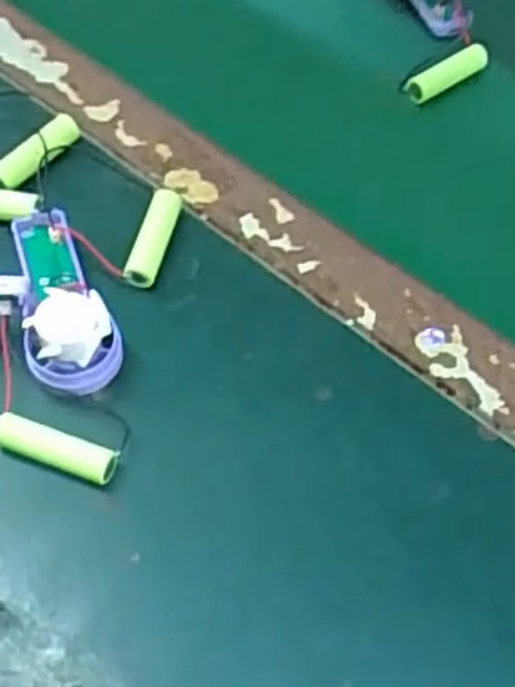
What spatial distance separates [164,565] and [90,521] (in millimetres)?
37

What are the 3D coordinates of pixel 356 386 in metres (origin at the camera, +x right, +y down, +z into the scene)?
(0.043, 0.019, 0.391)

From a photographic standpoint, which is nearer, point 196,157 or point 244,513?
point 244,513

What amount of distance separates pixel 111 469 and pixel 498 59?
0.314 meters

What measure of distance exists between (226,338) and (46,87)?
7.75 inches

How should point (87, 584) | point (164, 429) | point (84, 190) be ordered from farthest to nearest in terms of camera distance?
1. point (84, 190)
2. point (164, 429)
3. point (87, 584)

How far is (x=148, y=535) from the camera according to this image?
1.154 feet

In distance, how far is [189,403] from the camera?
38.3 cm

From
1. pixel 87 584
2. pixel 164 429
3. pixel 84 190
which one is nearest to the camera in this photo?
pixel 87 584

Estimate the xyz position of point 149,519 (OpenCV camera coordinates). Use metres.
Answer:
(-0.043, 0.071, 0.357)

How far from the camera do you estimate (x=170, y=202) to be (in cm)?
44.3

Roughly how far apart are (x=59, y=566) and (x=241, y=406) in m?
0.099

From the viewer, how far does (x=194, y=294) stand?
423mm

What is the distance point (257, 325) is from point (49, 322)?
0.094 m

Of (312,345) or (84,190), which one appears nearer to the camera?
(312,345)

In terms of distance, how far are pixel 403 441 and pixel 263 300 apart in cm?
9.7

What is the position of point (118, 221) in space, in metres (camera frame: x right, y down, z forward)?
(-0.066, -0.057, 0.429)

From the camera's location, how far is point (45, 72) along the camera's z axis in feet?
1.662

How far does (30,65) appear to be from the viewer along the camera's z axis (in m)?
0.510

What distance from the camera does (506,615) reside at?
334 millimetres

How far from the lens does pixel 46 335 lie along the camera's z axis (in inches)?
14.49

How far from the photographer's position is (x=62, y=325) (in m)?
0.367

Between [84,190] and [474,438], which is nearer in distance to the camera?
[474,438]
